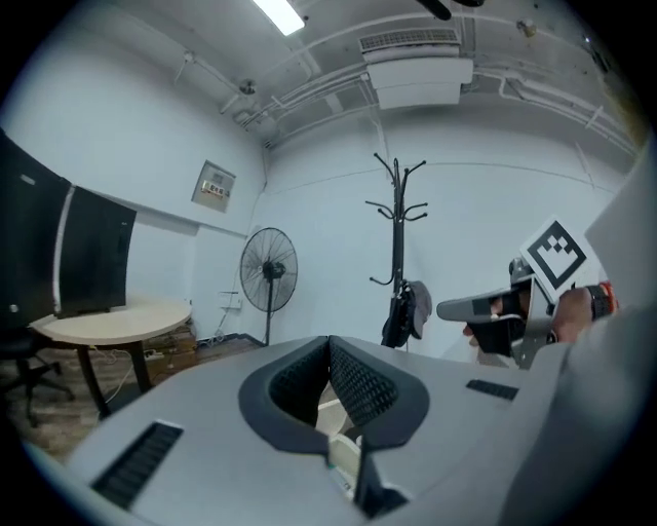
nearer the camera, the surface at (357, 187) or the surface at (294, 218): the surface at (357, 187)
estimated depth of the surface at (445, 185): 4.0ft
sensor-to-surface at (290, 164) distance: 7.5ft
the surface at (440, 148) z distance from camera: 4.2ft
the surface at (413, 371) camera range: 0.2ft
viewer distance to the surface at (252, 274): 5.1ft
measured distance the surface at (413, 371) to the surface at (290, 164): 9.2ft
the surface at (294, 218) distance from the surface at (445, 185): 5.9ft
